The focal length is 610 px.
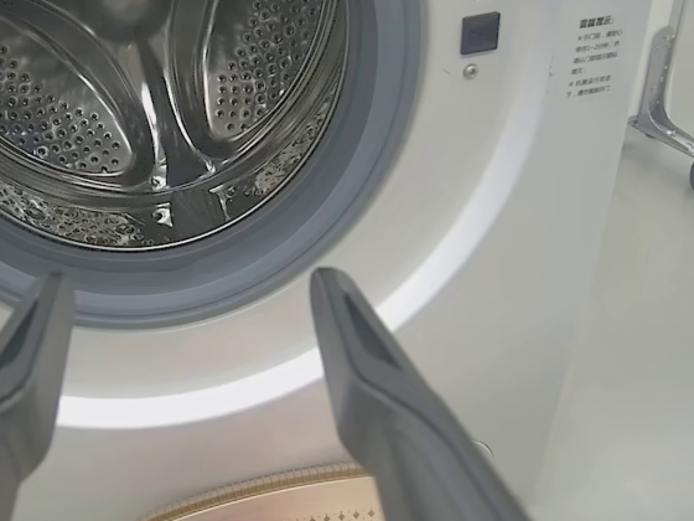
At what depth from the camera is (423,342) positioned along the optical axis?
0.455 metres

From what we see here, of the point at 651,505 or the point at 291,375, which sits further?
the point at 651,505

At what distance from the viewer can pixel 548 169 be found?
0.401 m

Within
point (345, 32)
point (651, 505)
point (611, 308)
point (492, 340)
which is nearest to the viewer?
point (345, 32)

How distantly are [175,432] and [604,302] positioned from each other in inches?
24.78

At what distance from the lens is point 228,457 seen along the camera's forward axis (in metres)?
0.466

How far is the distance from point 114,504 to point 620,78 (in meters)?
0.445

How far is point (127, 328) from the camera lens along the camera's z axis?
1.287 feet

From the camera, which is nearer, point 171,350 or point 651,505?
point 171,350

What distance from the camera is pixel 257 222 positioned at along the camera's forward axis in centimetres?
40.7

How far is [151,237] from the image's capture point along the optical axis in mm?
412

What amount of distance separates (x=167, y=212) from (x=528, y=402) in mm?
317

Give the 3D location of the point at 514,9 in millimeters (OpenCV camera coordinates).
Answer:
(90, -136, 347)

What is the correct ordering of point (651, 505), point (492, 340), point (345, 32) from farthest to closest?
1. point (651, 505)
2. point (492, 340)
3. point (345, 32)

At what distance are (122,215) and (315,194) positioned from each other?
5.31 inches

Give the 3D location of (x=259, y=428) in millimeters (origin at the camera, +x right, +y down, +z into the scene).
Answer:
(-64, 122, 457)

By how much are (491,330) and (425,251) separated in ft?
0.270

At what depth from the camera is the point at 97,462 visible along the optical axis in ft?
1.399

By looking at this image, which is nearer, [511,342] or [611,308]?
[511,342]

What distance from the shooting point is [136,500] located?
46.4cm

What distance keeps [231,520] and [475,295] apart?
246 millimetres

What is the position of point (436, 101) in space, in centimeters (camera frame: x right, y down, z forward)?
(5.1, -9.2, 36.9)

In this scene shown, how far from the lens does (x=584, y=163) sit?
1.337 feet
